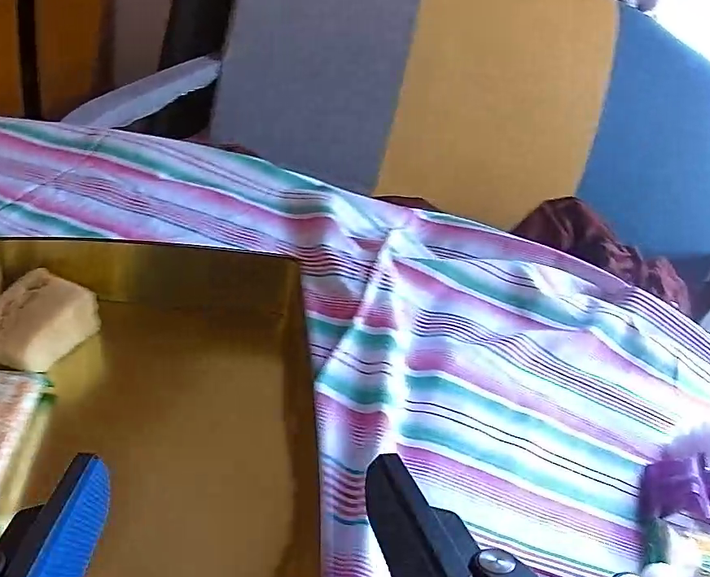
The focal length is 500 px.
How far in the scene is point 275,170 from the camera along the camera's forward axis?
1.666 feet

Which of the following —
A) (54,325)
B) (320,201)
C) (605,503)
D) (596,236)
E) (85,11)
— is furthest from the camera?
(85,11)

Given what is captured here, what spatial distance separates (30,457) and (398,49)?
894 millimetres

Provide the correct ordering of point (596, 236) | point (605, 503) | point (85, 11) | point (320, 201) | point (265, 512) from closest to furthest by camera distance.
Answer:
1. point (265, 512)
2. point (605, 503)
3. point (320, 201)
4. point (596, 236)
5. point (85, 11)

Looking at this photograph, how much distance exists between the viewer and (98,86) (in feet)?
4.037

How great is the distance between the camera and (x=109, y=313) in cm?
31.5

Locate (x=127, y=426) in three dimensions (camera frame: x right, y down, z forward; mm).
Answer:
(-126, 78, 253)

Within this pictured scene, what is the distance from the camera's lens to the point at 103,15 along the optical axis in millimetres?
1135

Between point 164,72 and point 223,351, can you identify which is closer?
point 223,351

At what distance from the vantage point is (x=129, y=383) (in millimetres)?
276

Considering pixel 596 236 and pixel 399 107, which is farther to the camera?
pixel 399 107

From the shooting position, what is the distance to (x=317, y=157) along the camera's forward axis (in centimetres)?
98.6

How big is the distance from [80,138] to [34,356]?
360 millimetres

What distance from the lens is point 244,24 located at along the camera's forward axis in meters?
0.914

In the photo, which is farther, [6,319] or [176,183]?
[176,183]

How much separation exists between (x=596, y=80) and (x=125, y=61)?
1249 millimetres

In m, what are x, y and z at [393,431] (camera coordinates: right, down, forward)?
(0.025, 0.085, 0.291)

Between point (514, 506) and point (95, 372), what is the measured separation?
0.274 metres

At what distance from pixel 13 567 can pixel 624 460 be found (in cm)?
39.6

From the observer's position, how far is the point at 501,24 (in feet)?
2.682

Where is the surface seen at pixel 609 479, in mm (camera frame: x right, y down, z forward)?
(195, 131, 315)

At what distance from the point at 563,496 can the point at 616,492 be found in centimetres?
5.6

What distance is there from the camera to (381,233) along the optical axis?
471 millimetres
